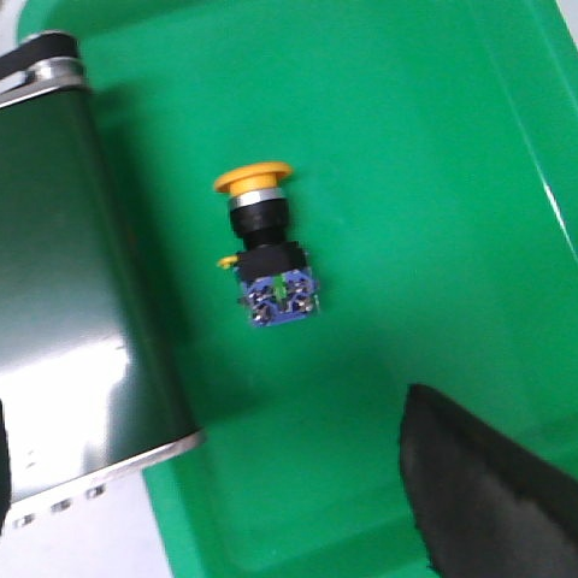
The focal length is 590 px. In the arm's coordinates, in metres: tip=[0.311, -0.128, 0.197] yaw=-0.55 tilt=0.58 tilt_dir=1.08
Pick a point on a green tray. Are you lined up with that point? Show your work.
Green tray: pixel (428, 119)
Going straight down, the gripper lands at: (224, 418)
Error right in the image ~ 0.112 m
Error up in the image ~ 0.148 m
Image right, in the arm's axes = (cos(yaw), sin(yaw)) = (cos(-0.55), sin(-0.55)) = (0.853, -0.523)
Image up, in the arm's axes = (-sin(yaw), cos(yaw)) = (0.523, 0.853)
Move = error right * image right + error up * image up = 0.112 * (0.853, -0.523) + 0.148 * (0.523, 0.853) = (0.173, 0.068) m
Goal = tip + move = (0.311, -0.128) + (0.173, 0.068) = (0.484, -0.060) m
Distance to move = sqrt(0.173**2 + 0.068**2) = 0.186 m
Lined up (within 0.02 m)? 0.186 >= 0.02, so no
